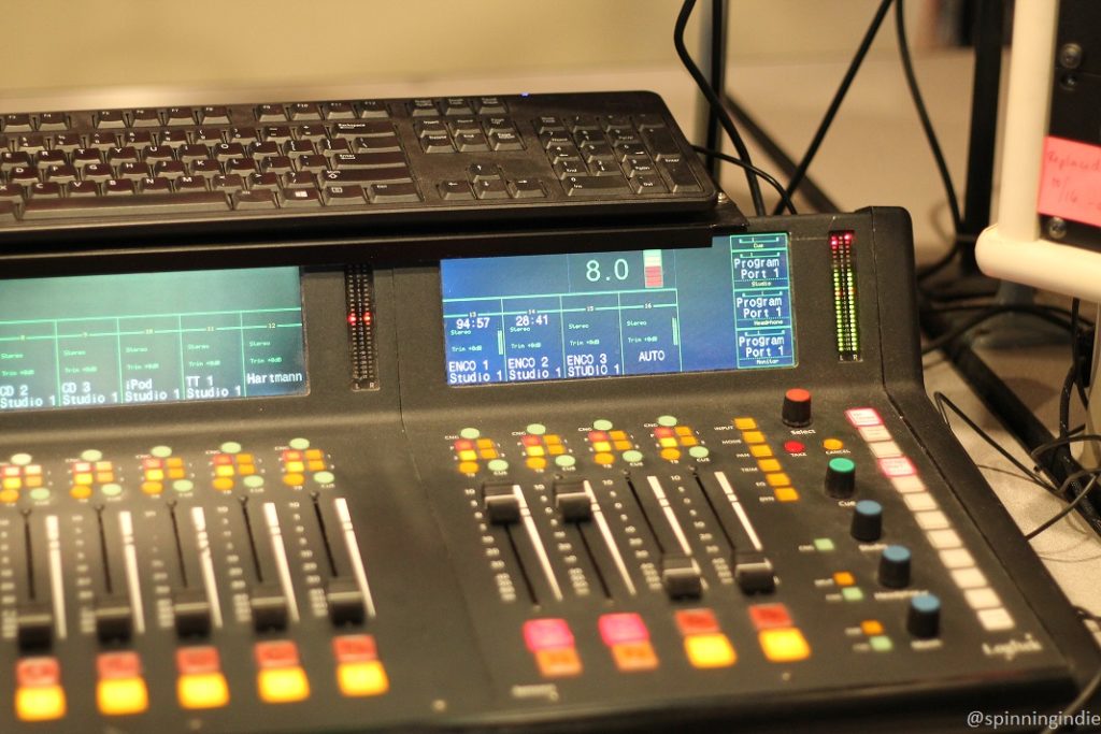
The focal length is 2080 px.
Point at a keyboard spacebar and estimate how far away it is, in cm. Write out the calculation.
Position in the image: (127, 204)
Opposite edges: (24, 212), (228, 200)
Span in pixels = sqrt((228 - 24)^2 + (212 - 200)^2) = 204 px
Real span: about 10.1 cm
Distance = focal length * real span / span in pixels = 2080 * 10.1 / 204 = 103.0 cm
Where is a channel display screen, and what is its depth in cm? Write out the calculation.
Position in the image: (619, 313)
Opposite edges: (444, 326), (790, 300)
Span in pixels = sqrt((790 - 444)^2 + (326 - 300)^2) = 347 px
Real span: about 17.9 cm
Distance = focal length * real span / span in pixels = 2080 * 17.9 / 347 = 107.3 cm
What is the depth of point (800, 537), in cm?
97.5
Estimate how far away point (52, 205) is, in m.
1.017
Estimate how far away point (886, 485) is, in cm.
101.1
